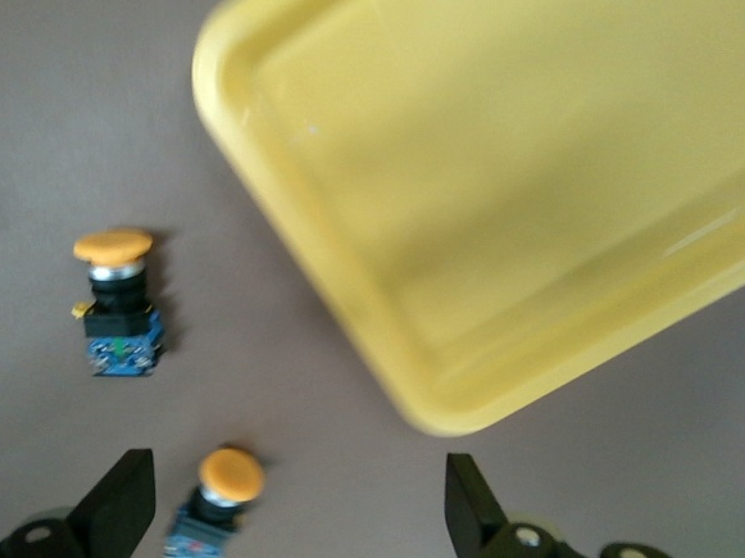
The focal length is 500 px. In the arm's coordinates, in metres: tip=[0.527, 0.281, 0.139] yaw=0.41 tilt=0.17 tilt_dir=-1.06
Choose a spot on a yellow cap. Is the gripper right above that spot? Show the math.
Yellow cap: pixel (230, 472)
Going straight down, the gripper lands at: (313, 315)
Error right in the picture ≈ -0.056 m
Error up in the picture ≈ -0.100 m
Picture right, in the arm's axes = (cos(yaw), sin(yaw)) = (cos(0.41), sin(0.41)) = (0.917, 0.399)
Picture up, in the arm's axes = (-sin(yaw), cos(yaw)) = (-0.399, 0.917)
Move = error right * picture right + error up * picture up = -0.056 * (0.917, 0.399) + (-0.100) * (-0.399, 0.917) = (-0.011, -0.114) m
Target = tip + move = (0.527, 0.281) + (-0.011, -0.114) = (0.516, 0.167) m
Distance to move = sqrt((-0.011)^2 + (-0.114)^2) = 0.115 m
Lined up (within 0.02 m)? 0.115 >= 0.02, so no
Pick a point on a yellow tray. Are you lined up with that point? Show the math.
Yellow tray: pixel (495, 162)
Going straight down, the gripper lands at: (313, 315)
Error right in the picture ≈ 0.104 m
Error up in the picture ≈ 0.090 m
Picture right, in the arm's axes = (cos(yaw), sin(yaw)) = (cos(0.41), sin(0.41)) = (0.917, 0.399)
Picture up, in the arm's axes = (-sin(yaw), cos(yaw)) = (-0.399, 0.917)
Move = error right * picture right + error up * picture up = 0.104 * (0.917, 0.399) + 0.090 * (-0.399, 0.917) = (0.059, 0.124) m
Target = tip + move = (0.527, 0.281) + (0.059, 0.124) = (0.586, 0.405) m
Distance to move = sqrt(0.059^2 + 0.124^2) = 0.137 m
Lined up (within 0.02 m)? 0.137 >= 0.02, so no
